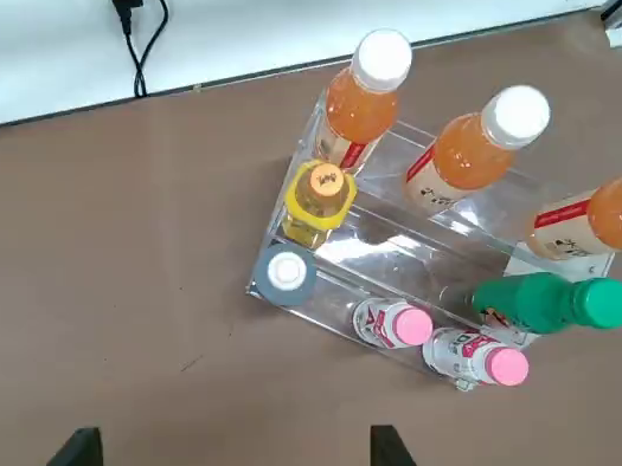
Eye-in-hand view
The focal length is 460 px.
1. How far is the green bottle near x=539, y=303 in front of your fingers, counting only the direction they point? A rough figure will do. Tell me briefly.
Approx. 301 mm.
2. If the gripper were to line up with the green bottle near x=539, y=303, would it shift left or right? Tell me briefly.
Looks like right.
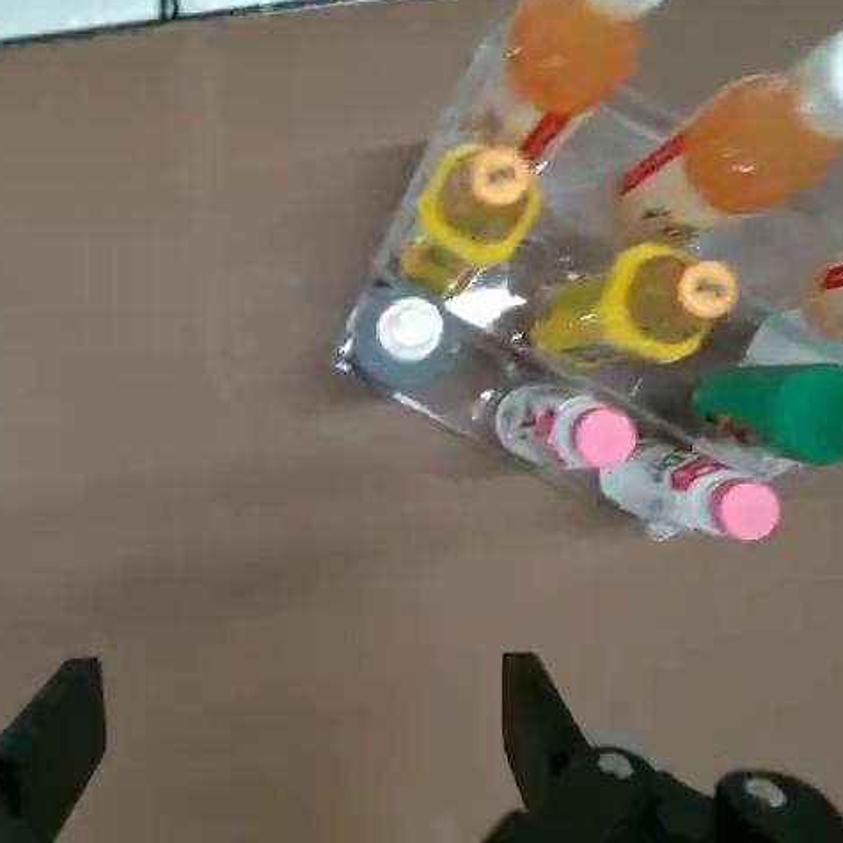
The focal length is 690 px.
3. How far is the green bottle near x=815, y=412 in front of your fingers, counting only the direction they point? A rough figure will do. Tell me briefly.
Approx. 268 mm.
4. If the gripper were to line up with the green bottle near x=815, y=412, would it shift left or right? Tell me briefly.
Looks like right.
